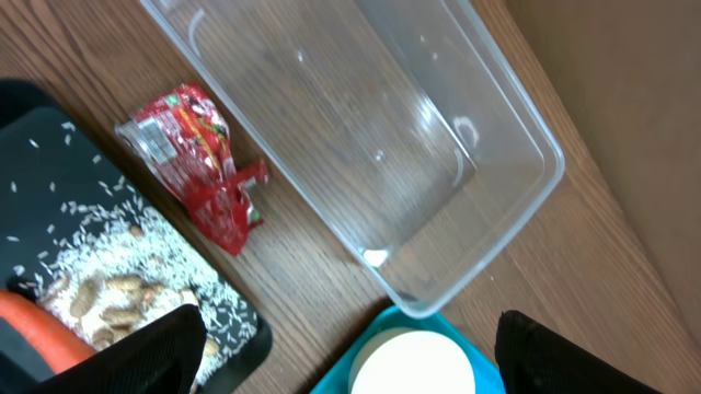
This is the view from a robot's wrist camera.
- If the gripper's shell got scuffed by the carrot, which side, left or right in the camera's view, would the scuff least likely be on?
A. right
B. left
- A. right
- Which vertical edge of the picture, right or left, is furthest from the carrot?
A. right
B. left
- A. right
